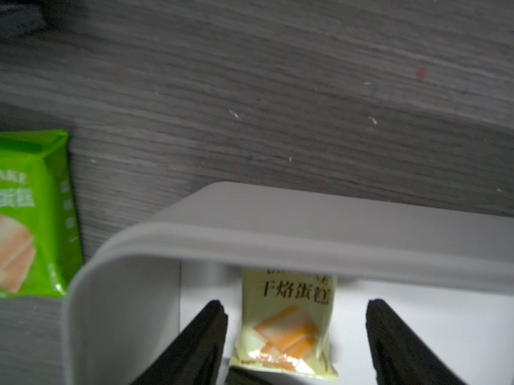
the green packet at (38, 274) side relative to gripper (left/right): left
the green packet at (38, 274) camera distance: 3.8 inches
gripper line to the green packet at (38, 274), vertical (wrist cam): up by 0.5 inches
